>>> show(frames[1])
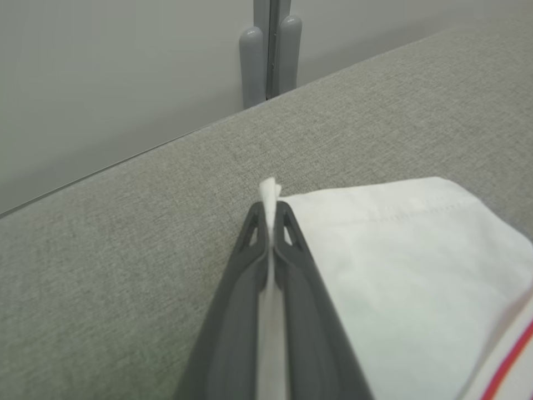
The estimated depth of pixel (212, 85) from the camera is 16.2 inches.
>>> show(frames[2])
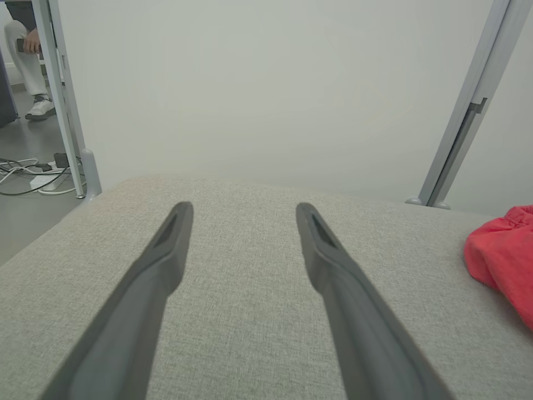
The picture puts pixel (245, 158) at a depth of 29.1 inches.
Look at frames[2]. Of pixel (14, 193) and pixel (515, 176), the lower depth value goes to pixel (515, 176).
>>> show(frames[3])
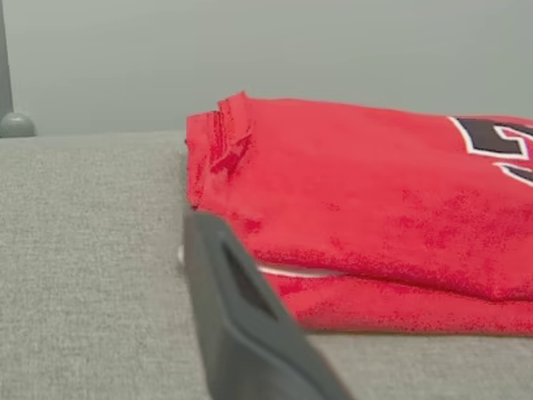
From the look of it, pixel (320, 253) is 10.4 inches from the camera.
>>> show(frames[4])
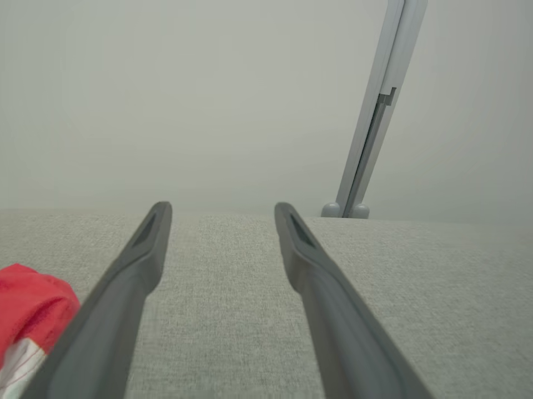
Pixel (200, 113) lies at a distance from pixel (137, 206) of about 10.4 inches.
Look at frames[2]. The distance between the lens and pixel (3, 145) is 53.2 inches.
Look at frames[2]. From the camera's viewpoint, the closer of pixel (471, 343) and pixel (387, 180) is pixel (471, 343).
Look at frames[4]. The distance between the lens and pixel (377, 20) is 19.3 inches.
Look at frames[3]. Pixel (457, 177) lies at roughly 12.3 inches from the camera.
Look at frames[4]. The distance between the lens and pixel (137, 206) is 23.5 inches.
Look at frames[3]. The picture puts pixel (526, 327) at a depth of 10.8 inches.
